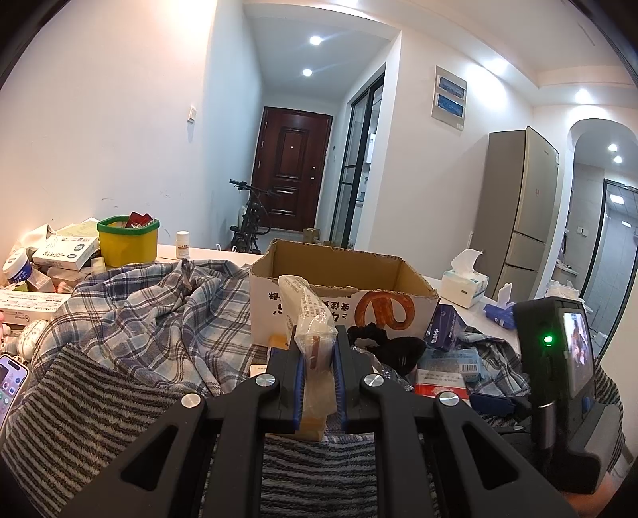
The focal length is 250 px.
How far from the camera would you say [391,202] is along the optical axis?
1638mm

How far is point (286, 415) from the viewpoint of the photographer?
0.065m

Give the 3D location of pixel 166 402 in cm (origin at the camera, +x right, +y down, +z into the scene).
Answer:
(-10.3, 8.9, 12.3)

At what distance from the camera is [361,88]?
7.382 feet

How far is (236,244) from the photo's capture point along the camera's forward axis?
2008mm

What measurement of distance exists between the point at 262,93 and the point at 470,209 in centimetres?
327.2

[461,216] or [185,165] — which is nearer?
[185,165]

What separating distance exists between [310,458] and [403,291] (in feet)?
0.912

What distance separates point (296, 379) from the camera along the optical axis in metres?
0.081

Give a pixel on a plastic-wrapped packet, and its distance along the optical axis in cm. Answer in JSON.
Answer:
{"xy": [307, 315], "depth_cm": 11.1}

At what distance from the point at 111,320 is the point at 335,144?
3.805 meters

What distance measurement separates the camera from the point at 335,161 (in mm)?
3405

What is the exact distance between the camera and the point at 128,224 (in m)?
0.365

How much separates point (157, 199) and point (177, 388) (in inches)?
43.51

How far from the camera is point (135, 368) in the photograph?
172 mm

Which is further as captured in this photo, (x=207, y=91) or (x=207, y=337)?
(x=207, y=91)

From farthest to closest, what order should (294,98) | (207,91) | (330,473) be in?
1. (294,98)
2. (207,91)
3. (330,473)

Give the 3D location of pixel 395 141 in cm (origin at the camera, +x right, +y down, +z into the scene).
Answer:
(53.4, -88.9, 148.5)

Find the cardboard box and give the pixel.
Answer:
(343, 287)
